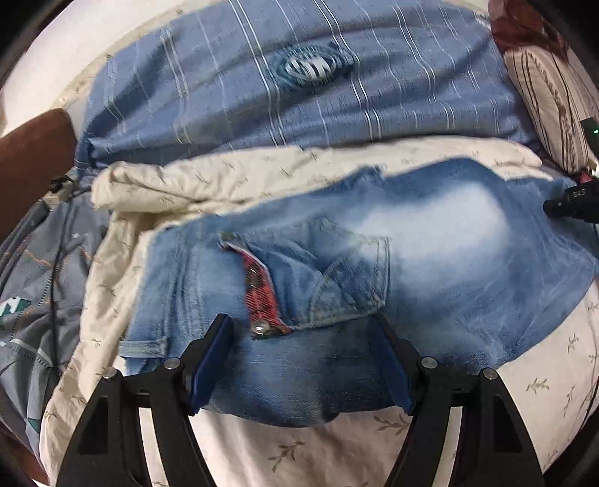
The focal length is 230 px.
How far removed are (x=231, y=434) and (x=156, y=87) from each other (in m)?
0.540

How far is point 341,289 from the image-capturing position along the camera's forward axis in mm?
137

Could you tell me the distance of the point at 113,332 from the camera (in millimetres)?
176

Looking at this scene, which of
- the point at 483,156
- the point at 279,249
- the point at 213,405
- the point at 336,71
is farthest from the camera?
the point at 336,71

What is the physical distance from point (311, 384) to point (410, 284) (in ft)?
0.303

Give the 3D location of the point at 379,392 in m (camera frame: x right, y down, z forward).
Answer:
(0.038, 0.064, 0.090)

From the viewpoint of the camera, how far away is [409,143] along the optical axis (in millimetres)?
319

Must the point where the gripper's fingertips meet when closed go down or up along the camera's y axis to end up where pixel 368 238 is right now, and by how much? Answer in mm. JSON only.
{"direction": "up", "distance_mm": 50}

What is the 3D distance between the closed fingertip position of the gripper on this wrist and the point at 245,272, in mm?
45

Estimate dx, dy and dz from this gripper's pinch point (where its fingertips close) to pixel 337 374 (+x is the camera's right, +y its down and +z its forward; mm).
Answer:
(18, 21, -33)

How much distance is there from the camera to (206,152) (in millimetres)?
337

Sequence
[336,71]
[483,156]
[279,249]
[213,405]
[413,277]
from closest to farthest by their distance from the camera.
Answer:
[213,405] < [413,277] < [279,249] < [483,156] < [336,71]

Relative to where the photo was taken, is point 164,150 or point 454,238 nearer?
point 454,238

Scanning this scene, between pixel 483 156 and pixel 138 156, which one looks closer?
pixel 483 156

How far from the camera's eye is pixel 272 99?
301mm

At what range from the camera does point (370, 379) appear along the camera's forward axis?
0.309 feet

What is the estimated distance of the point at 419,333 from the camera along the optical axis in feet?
0.386

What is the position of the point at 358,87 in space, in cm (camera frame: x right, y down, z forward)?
(10.5, -29.6, 30.8)

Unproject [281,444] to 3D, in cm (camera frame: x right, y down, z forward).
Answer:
(-1.0, 11.0, 10.1)

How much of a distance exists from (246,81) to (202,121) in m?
0.105

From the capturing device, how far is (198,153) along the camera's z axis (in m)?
0.333

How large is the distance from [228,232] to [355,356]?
5.65 inches

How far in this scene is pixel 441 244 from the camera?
15.1cm

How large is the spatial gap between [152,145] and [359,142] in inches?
13.83

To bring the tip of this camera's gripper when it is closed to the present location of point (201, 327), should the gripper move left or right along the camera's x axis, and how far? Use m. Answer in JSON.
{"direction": "left", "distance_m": 0.057}

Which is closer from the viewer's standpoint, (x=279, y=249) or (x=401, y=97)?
(x=279, y=249)

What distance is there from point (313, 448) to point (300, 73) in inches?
17.77
